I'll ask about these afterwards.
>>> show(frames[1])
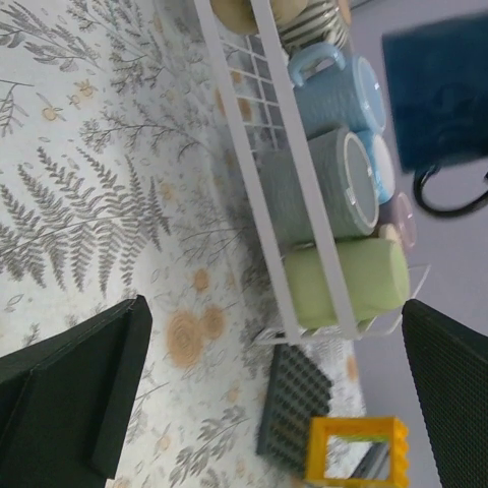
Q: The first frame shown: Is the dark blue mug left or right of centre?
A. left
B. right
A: B. right
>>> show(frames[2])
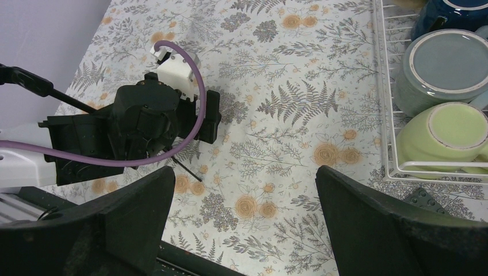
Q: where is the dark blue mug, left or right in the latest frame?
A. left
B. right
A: B. right
